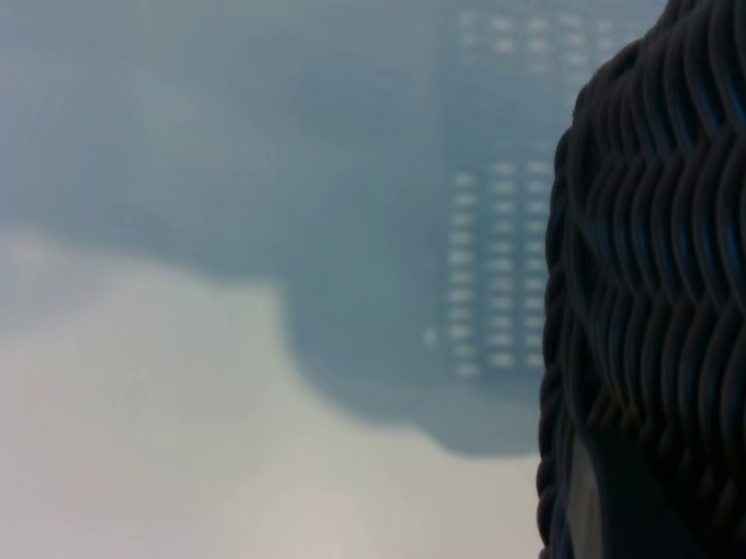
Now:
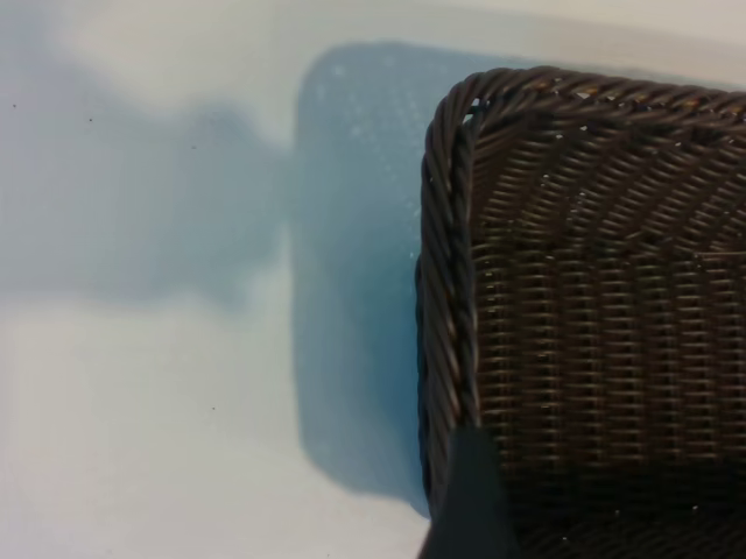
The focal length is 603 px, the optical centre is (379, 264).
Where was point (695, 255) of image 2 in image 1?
out of view
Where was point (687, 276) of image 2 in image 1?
out of view
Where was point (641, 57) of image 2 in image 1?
out of view
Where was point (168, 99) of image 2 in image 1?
out of view
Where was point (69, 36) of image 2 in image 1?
out of view
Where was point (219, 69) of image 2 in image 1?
out of view
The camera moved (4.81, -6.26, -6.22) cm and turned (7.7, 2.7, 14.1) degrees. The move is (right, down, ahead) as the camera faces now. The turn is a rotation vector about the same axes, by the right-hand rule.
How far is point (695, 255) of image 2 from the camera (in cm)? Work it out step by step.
Same point in image 1: out of view, so can't triangulate
Estimated depth ≈ 31.5 cm
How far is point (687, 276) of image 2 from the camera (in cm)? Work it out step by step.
Same point in image 1: out of view, so can't triangulate
Estimated depth ≈ 31.6 cm
